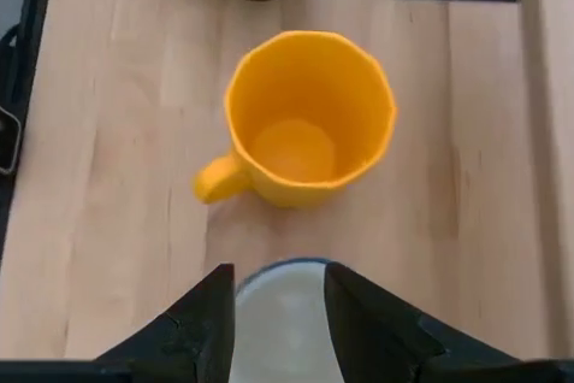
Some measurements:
Must the end effector translate rightward to align with the yellow mug?

yep

Does the direction the gripper faces take it within 2 inches of the handle?

yep

How far should the fingers shift up or down, in the wrist frame, to be in line with the yellow mug, in inches? Roughly is fine.

up: 1 inch

Tool tip moves 2 inches along its heading. Still short of the handle afterwards?

yep

How far should I advance the hand so its fingertips are level with the yellow mug, in inches? Roughly is fine.

8 inches

